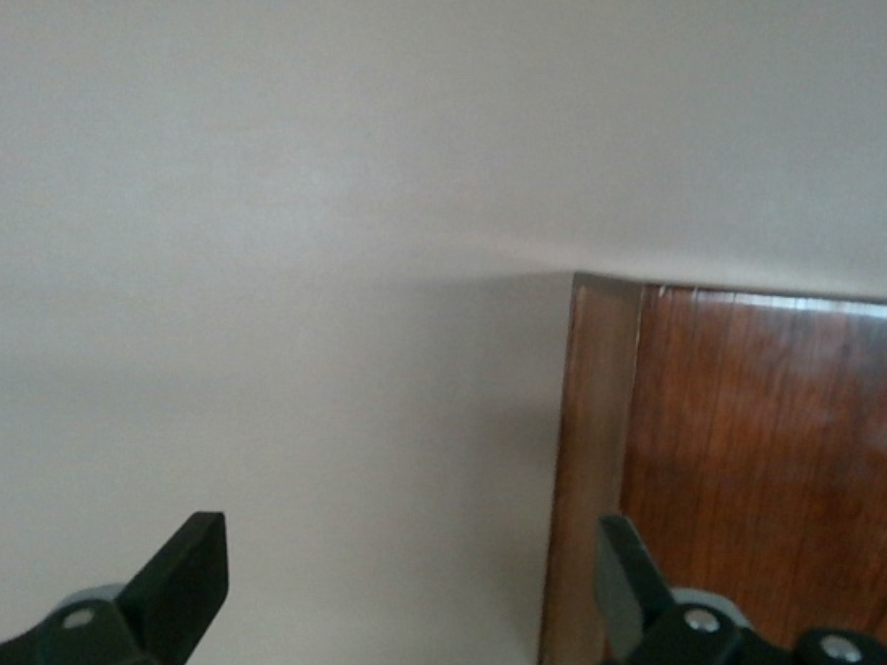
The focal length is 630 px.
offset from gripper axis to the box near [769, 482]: 16 cm right, then 3 cm down
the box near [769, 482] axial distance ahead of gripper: 13 cm
